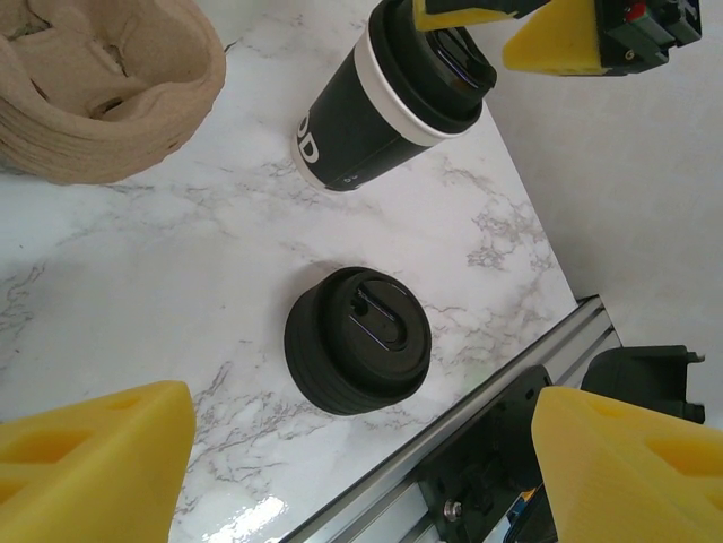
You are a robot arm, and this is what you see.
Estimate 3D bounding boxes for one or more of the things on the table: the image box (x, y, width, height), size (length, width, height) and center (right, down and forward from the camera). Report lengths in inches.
- black plastic cup lid: [285, 268, 147, 146], [3.2, 3.1, 2.0], [-0.2, 1.7, 10.8] in

